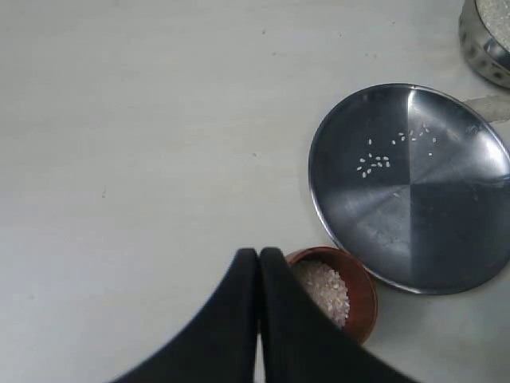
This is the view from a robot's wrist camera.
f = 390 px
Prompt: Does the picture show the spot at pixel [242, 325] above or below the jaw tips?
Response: below

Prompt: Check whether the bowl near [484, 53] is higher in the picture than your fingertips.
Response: yes

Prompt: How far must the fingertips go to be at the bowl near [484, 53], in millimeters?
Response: 379

